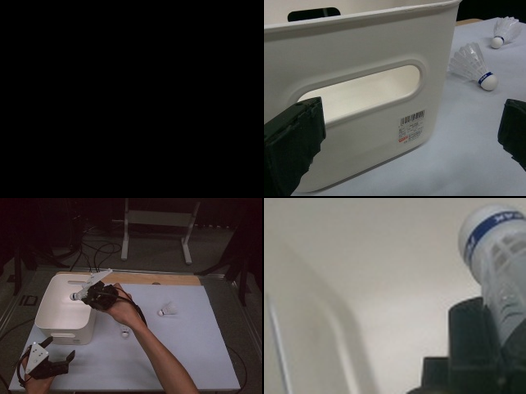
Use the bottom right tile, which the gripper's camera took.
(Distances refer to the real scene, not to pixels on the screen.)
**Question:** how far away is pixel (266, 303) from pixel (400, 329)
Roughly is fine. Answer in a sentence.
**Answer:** The distance separating pixel (400, 329) and pixel (266, 303) is roughly 14 cm.

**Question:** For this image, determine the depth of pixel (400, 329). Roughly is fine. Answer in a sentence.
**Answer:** From the lens, pixel (400, 329) is about 36 cm away.

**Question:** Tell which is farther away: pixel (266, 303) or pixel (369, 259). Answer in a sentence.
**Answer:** Given pixel (266, 303) and pixel (369, 259), the farther one from the lens is pixel (369, 259).

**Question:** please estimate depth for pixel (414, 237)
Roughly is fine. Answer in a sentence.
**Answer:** Pixel (414, 237) lies at roughly 32 cm from the camera.

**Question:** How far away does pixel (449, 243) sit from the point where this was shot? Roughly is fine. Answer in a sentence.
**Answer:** Pixel (449, 243) is at a depth of 34 cm.

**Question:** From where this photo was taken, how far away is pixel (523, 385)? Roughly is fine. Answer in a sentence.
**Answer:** Pixel (523, 385) is at a depth of 7 cm.

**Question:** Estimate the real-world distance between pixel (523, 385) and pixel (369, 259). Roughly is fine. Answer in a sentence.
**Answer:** Taking depth into account, pixel (523, 385) and pixel (369, 259) are 26 cm apart.

